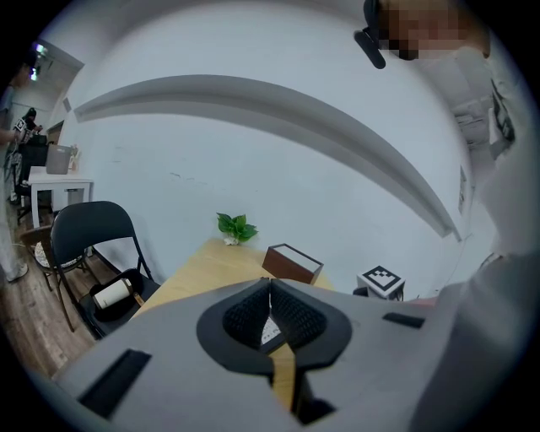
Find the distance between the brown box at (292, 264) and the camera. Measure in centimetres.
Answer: 43.3 centimetres
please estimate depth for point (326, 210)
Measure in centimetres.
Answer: 65.9 centimetres
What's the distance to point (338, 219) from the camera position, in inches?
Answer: 26.4 inches
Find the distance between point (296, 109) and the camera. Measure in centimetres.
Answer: 52.8 centimetres
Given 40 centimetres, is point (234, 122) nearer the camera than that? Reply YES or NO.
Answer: NO
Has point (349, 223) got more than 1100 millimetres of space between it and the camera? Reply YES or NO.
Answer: NO
